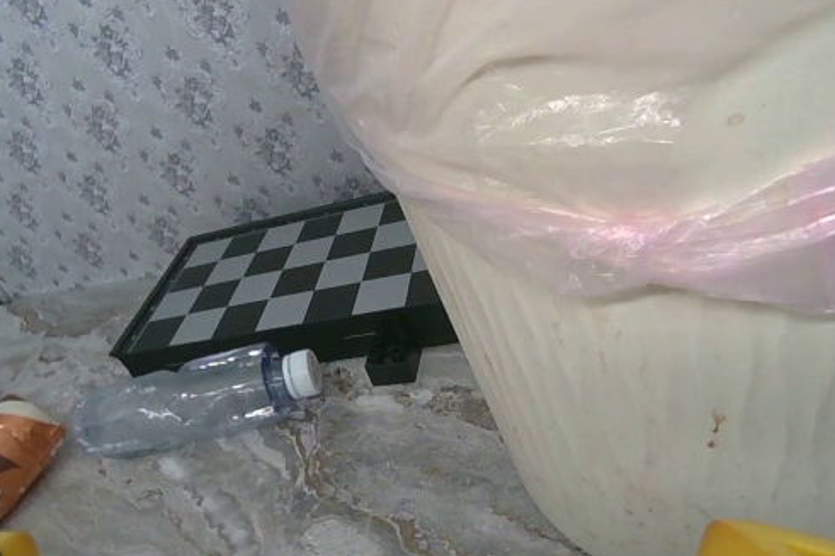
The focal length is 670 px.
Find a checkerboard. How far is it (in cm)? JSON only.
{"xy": [313, 281], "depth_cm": 52.8}
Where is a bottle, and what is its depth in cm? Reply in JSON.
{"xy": [221, 393], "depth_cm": 44.7}
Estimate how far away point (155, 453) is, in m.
0.495
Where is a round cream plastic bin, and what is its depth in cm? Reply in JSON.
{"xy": [660, 414], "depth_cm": 21.0}
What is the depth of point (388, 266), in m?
0.508
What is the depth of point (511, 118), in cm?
15.7
